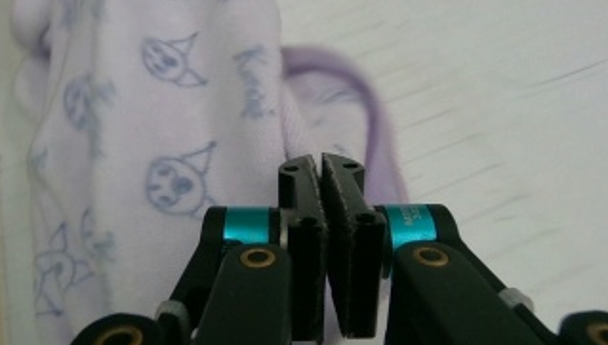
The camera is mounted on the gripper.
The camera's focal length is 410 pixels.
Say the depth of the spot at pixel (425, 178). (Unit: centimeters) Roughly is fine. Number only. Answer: 22
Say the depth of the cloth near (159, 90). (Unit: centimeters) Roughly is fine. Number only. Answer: 18
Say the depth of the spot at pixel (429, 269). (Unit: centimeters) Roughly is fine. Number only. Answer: 7
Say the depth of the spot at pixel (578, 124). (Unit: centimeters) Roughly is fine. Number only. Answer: 24
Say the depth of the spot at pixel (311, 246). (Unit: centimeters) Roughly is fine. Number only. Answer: 8
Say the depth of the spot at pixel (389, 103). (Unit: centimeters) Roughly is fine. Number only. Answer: 24
